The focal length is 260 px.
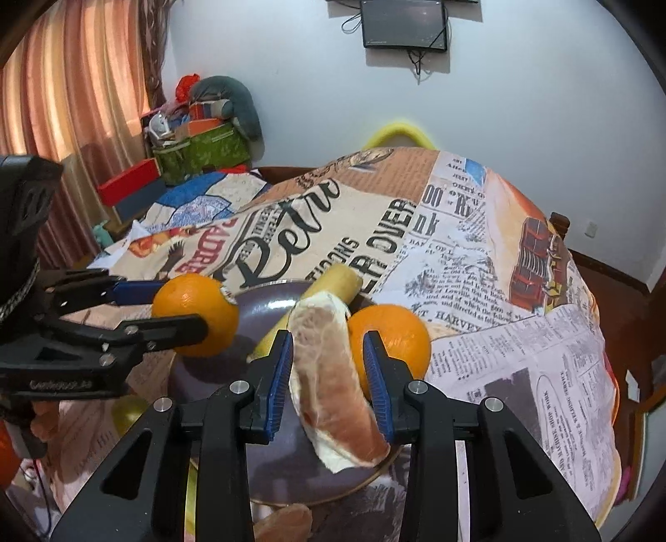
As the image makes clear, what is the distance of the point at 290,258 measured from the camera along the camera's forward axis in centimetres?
31.5

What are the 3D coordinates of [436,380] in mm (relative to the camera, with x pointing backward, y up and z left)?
(-172, -79, -84)

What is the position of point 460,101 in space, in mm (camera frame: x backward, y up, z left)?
(-891, 833, -641)

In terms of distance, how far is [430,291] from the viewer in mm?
259

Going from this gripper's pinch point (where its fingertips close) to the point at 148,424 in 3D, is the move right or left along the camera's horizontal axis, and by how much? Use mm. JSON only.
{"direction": "left", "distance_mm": 51}

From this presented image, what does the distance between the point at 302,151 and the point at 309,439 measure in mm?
1570

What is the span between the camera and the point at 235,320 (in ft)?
0.529

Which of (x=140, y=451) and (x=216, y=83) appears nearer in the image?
(x=140, y=451)

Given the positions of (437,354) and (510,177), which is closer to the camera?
(437,354)

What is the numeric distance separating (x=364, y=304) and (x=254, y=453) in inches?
5.82

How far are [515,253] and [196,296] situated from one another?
0.378 metres

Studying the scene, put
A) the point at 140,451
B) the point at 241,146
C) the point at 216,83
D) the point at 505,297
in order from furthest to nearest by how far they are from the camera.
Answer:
the point at 241,146 → the point at 216,83 → the point at 505,297 → the point at 140,451

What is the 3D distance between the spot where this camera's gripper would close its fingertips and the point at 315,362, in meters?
0.026

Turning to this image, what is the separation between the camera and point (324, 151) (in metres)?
1.394

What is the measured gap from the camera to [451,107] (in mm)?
935

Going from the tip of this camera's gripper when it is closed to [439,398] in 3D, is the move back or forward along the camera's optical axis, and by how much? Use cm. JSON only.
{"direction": "back", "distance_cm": 6.3}

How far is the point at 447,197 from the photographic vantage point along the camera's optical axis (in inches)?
15.42

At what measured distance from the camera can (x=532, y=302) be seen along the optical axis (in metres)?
0.228

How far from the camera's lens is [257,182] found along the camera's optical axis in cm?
89.2

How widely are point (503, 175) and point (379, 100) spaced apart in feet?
2.453

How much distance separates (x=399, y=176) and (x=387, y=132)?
0.923 metres

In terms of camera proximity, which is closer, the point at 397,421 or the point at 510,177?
the point at 397,421

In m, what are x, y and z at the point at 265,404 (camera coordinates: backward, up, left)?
(-0.071, -0.039, 0.018)

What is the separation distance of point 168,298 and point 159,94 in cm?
213.4

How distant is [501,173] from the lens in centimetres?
102.6

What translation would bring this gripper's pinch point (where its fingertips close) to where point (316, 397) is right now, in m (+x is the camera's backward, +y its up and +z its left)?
(-0.014, -0.036, 0.006)

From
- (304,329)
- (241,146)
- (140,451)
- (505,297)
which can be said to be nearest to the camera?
(140,451)
